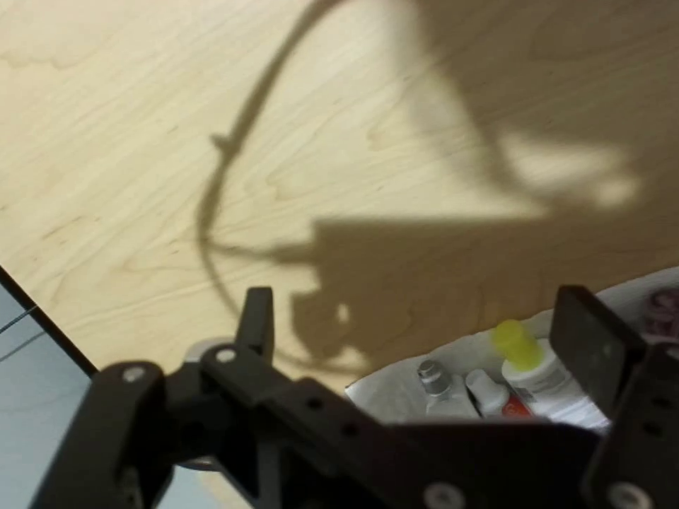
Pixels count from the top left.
Judging by eye, the white sheet at <385, 396> is 381 millimetres from the camera.
Comparing the yellow-capped bottle at <541, 379> with the spot at <445, 461>, the nearer to the camera is the spot at <445, 461>.
Weighing the spot at <136, 349> against the spot at <53, 383> for camera distance, the nearer is the spot at <136, 349>.
The spot at <544, 323> is at a depth of 343 millimetres.
In camera coordinates, the spot at <458, 399> has a depth of 356 millimetres.
